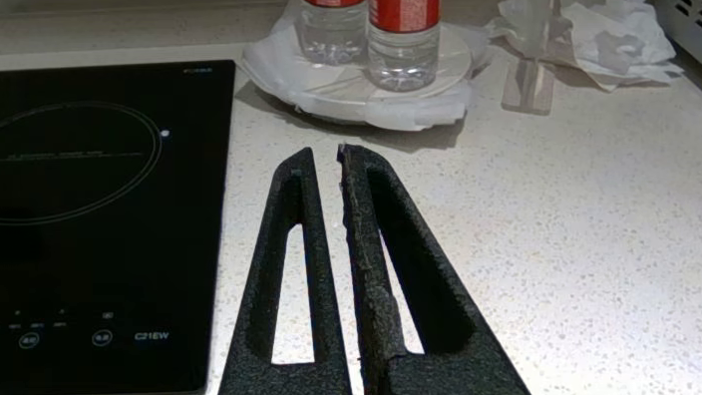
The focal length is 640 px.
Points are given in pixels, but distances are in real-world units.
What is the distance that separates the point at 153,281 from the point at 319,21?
31.2cm

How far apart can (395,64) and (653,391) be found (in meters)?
0.334

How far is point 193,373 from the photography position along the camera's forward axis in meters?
0.380

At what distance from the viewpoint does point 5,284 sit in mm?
431

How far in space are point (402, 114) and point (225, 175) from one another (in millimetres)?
159

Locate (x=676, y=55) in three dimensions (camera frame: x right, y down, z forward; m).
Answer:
(0.343, -0.151, 0.717)

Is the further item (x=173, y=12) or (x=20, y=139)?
(x=173, y=12)

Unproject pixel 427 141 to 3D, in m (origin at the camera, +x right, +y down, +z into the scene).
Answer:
(0.067, -0.051, 0.592)

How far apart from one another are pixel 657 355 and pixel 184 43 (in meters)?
0.568

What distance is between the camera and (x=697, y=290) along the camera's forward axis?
0.457 meters

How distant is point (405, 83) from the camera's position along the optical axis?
602 mm

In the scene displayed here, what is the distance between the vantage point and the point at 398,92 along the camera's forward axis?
60.7cm

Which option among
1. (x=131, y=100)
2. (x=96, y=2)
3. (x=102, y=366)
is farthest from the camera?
(x=96, y=2)

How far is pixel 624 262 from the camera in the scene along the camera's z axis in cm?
47.6

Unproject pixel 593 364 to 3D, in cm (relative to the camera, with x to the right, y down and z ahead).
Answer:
(14.5, 10.1, 40.5)

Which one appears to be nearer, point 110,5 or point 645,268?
point 645,268

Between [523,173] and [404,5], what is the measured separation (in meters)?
0.173

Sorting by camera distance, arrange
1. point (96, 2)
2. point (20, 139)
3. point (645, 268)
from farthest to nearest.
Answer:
point (96, 2)
point (20, 139)
point (645, 268)

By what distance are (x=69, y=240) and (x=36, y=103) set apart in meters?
0.232

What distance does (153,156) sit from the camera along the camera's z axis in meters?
0.558

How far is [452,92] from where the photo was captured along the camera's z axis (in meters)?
0.578

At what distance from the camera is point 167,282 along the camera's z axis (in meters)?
0.438

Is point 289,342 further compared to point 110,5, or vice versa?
point 110,5
